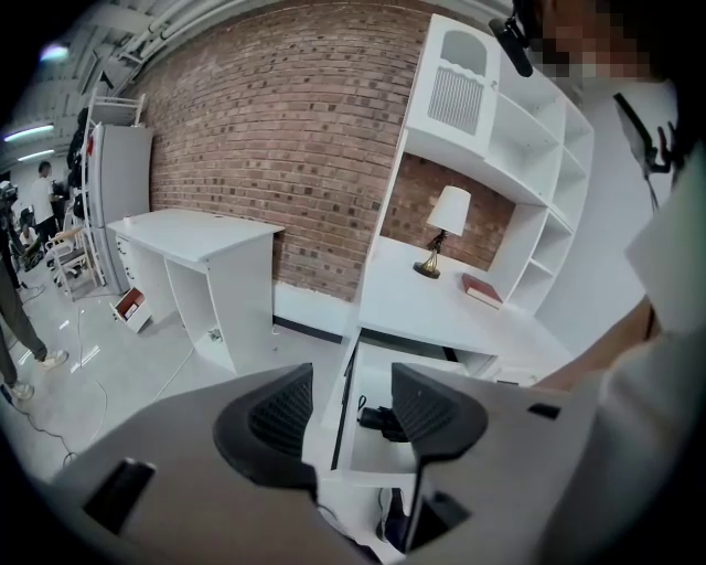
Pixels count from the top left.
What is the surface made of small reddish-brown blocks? A brick wall
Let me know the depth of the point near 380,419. around 268 millimeters
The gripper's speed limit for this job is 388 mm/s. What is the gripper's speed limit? The gripper's speed limit is 388 mm/s.
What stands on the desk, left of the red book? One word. Lamp
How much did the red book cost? The photo can't show what the book cost.
